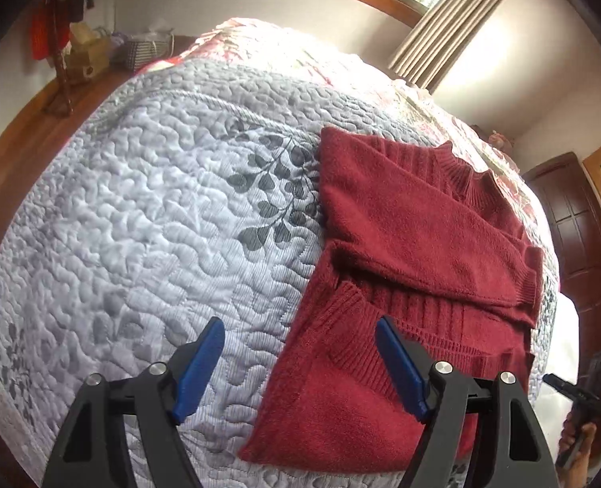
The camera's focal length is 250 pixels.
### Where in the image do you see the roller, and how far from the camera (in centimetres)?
Not in this picture

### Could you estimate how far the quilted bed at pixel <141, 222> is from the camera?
19.3 centimeters

